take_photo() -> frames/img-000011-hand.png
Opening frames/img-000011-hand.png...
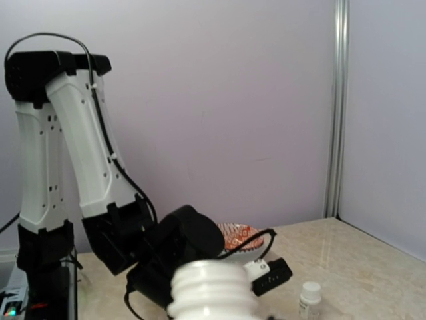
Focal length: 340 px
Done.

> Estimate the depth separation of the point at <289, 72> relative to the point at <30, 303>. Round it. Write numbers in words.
Thirty-eight centimetres.
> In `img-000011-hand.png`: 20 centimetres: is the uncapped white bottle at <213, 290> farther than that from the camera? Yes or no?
No.
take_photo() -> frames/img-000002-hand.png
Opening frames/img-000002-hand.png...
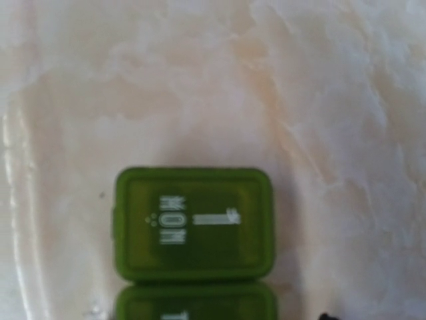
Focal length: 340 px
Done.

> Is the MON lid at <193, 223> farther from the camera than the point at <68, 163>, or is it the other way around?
The point at <68, 163>.
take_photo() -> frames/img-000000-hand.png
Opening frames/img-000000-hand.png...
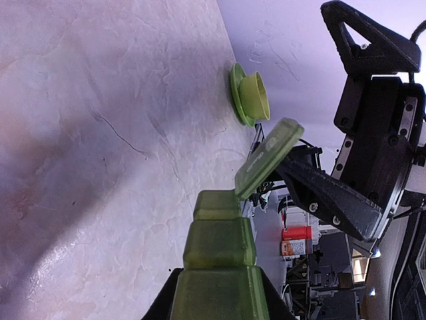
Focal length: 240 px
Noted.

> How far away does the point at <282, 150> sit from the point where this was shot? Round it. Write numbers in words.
Ten centimetres.
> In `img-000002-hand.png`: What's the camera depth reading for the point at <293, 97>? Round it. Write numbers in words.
Twelve centimetres.
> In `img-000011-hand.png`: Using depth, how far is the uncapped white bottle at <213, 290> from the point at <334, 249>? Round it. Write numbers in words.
Seventy-five centimetres.
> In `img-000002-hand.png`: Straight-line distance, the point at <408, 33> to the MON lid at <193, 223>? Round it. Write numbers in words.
Thirteen centimetres.
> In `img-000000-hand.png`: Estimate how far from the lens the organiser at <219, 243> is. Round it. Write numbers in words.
Eight centimetres.
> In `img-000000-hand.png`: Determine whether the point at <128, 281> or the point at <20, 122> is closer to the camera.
The point at <20, 122>.
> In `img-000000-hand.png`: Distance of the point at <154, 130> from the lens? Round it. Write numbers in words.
Twenty-one centimetres.
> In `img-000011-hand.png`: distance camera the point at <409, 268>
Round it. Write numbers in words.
Sixty-four centimetres.
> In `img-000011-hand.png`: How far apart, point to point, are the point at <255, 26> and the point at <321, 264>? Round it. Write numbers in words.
Fifty-nine centimetres.
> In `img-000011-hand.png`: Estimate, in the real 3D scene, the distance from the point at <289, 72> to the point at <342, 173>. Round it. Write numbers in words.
Thirty-four centimetres.
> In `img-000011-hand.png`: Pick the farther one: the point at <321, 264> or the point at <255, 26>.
The point at <255, 26>.
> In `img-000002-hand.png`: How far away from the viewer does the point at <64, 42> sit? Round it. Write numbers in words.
Eleven centimetres.
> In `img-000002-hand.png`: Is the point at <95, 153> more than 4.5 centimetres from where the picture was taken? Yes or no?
Yes.
